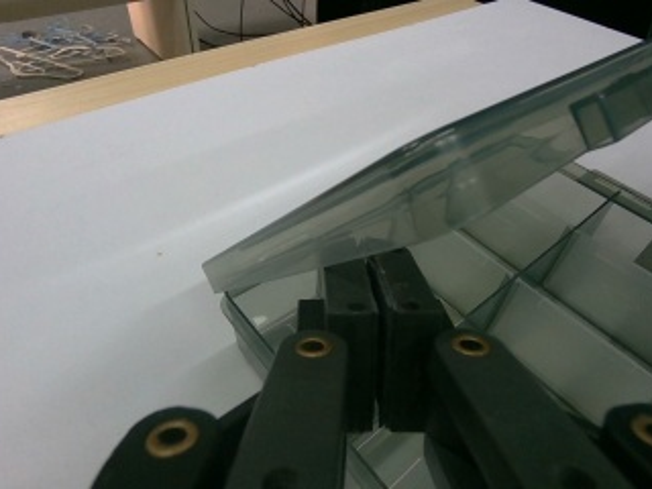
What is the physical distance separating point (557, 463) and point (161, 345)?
0.580 feet

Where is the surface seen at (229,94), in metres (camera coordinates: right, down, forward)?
(-0.078, -0.120, 0.355)

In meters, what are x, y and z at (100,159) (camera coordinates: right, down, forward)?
(-0.145, -0.054, 0.284)

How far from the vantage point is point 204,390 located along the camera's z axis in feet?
0.595

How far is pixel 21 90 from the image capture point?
5.326 feet

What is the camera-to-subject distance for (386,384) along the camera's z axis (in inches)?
3.04

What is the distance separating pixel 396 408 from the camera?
3.06 inches

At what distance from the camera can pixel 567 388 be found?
18.2 centimetres

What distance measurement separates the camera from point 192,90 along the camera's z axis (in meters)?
0.354

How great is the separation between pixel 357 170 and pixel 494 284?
135 millimetres

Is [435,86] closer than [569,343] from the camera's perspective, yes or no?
No

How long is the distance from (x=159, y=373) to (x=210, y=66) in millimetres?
342

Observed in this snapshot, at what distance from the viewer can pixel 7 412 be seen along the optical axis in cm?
16.9

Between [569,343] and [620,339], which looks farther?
[620,339]

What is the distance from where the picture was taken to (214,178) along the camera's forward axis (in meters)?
0.277

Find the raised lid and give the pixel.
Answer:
(467, 164)

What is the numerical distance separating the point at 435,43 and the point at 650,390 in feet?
1.320

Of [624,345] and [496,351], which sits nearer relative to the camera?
[496,351]
